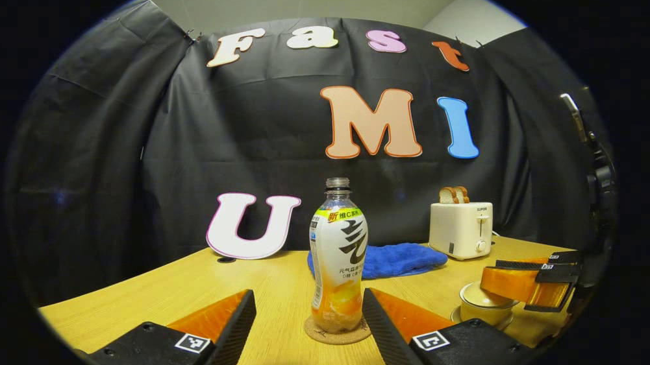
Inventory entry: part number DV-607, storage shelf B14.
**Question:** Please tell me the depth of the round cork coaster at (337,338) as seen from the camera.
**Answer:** 6.6 in

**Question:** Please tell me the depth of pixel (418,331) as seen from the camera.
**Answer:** 2.7 in

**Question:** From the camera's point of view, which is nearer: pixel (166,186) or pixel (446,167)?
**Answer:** pixel (166,186)

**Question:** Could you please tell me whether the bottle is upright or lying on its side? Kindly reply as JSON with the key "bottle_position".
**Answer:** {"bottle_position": "upright"}

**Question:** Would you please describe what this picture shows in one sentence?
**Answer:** A wide-angle view shows a drink bottle on a wooden table between orange gripper fingers, with a blue cloth, a toaster and large colourful letters against a black curtain behind it.

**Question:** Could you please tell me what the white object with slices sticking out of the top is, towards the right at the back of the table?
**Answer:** A toaster with bread.

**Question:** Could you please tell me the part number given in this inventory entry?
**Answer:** The part number is DV-607.

